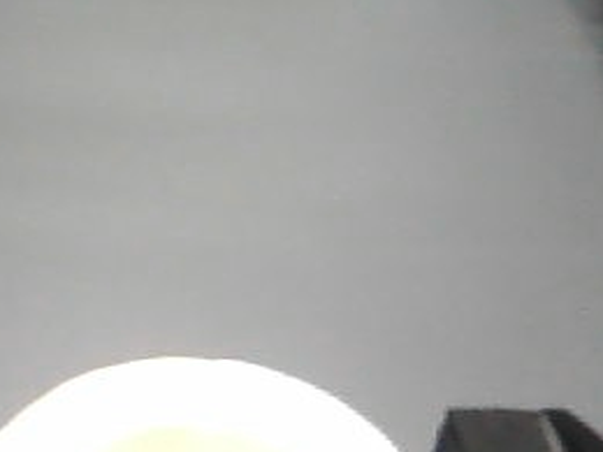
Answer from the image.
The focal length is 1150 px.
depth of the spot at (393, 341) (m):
1.56
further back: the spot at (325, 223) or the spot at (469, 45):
spot at (469, 45)
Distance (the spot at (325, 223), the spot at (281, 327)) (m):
0.22
